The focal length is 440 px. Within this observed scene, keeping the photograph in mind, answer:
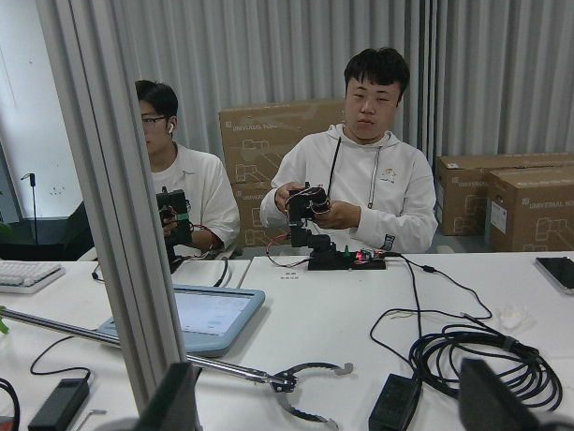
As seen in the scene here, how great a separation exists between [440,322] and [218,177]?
0.98 metres

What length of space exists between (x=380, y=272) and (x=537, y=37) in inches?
107.32

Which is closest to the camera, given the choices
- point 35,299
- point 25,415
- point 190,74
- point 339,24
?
point 25,415

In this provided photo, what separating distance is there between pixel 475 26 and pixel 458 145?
2.683 ft

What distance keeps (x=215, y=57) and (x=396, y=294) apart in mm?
2662

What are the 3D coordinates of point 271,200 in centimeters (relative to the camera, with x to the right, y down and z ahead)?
(-5.7, -5.3, 157.5)

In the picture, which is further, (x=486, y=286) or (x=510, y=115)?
(x=510, y=115)

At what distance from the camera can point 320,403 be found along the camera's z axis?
2.261 feet

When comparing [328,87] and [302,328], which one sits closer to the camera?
[302,328]

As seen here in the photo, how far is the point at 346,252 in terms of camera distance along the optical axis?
3.795 feet

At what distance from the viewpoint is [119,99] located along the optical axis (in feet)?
1.25

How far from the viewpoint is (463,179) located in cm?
286.5

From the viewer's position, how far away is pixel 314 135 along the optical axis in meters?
1.55

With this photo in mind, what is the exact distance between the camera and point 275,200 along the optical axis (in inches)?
57.93

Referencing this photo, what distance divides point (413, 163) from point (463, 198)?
5.375 ft

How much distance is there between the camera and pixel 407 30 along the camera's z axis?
2.99 meters

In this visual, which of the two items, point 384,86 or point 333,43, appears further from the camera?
point 333,43

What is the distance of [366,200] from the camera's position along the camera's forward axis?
141.6cm

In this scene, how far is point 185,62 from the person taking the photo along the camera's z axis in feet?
10.45

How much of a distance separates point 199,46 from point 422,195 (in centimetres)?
233.3

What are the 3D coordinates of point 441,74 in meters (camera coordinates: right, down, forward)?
(1.088, -0.993, 3.048)

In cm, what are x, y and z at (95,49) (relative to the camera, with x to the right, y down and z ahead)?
(-16.3, -14.2, 37.1)

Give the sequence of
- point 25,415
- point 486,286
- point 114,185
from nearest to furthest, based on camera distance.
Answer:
point 114,185, point 25,415, point 486,286
